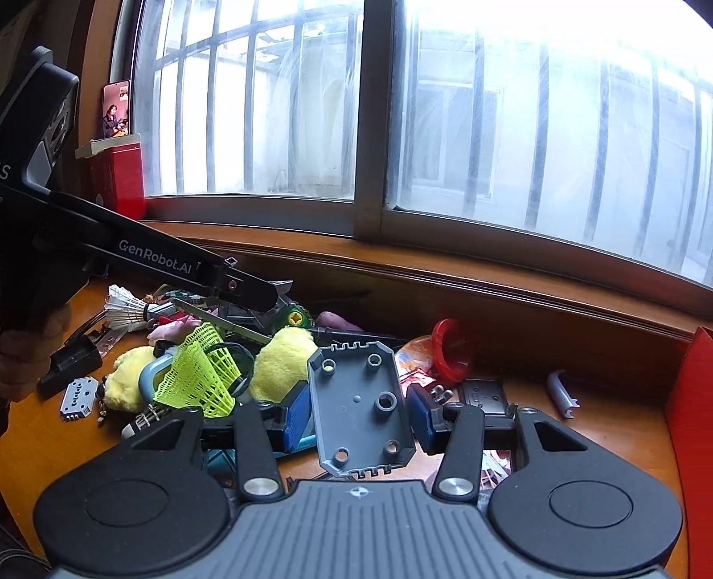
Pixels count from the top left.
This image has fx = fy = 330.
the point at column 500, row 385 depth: 0.328 m.
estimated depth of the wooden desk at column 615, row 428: 0.266 m.
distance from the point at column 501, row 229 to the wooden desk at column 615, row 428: 0.289 m.
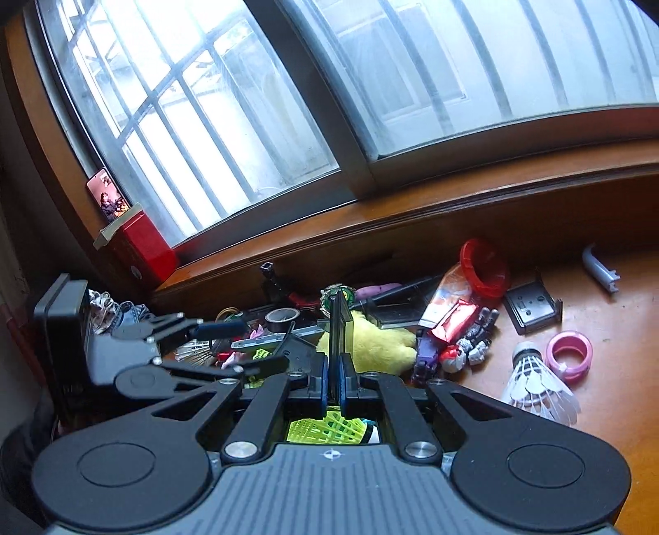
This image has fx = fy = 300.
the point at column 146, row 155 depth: 0.708 m.
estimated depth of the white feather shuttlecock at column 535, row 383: 0.159 m.
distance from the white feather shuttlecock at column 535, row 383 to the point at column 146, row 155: 0.971 m.
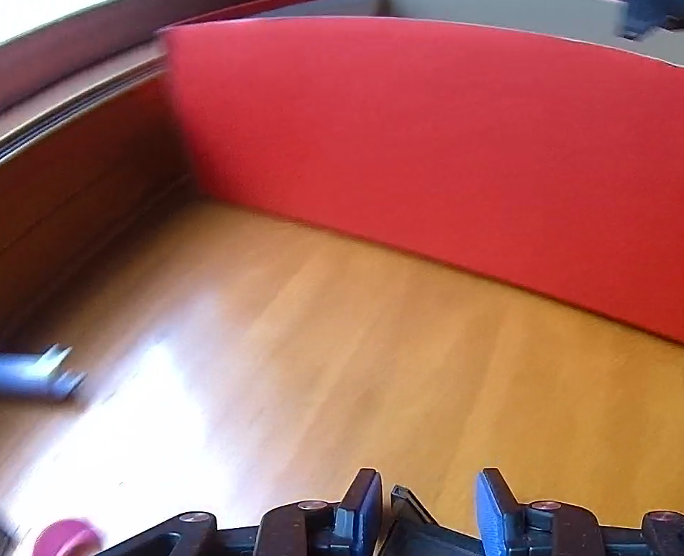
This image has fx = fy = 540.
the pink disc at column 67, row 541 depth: 0.147 m.
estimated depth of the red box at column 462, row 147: 0.233 m.
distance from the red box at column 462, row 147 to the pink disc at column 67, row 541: 0.221 m.
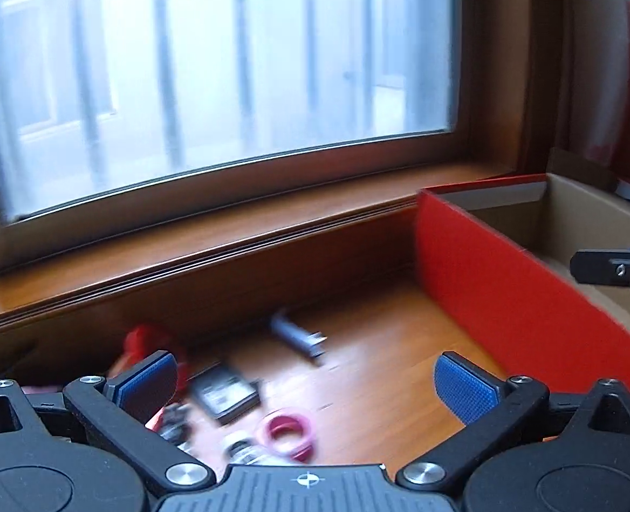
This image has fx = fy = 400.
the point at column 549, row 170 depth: 0.508 m.
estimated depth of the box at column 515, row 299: 0.323 m.
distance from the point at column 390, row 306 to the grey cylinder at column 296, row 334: 0.118 m.
